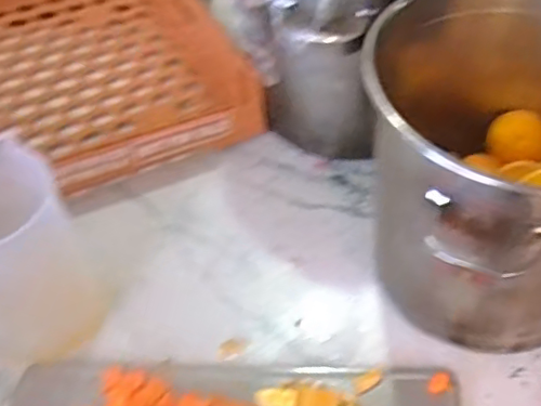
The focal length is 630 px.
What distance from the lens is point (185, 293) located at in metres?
0.791

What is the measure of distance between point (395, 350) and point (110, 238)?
347 millimetres

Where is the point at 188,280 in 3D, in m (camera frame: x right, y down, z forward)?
(-0.092, 0.096, 0.798)

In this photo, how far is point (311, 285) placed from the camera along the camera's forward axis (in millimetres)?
771

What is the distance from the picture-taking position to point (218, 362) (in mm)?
719

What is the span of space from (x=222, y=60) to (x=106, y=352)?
0.485 meters

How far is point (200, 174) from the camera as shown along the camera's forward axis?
889 mm

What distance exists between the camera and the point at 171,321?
0.776 m

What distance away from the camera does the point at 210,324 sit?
0.767 metres

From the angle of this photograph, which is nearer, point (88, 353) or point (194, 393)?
point (194, 393)

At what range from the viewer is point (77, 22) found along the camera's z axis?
3.845ft

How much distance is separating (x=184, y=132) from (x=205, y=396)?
0.395 m

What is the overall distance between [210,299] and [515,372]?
37.0 centimetres

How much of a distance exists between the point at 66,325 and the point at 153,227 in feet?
0.483

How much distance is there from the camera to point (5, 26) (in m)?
1.188

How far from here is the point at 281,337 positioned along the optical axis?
0.729 meters

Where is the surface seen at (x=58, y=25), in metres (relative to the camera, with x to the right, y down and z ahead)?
(-0.327, -0.284, 1.169)

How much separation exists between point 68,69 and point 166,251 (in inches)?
16.80

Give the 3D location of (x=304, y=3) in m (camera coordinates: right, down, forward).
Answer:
(0.042, -0.211, 0.705)
